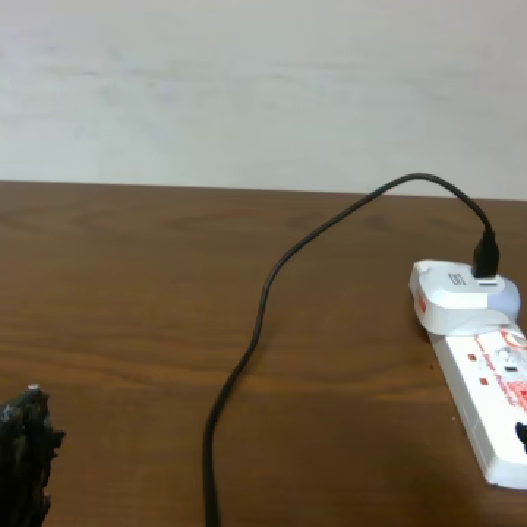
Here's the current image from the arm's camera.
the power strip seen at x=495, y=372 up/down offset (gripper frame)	Down 119 millimetres.
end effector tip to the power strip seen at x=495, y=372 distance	251 millimetres.
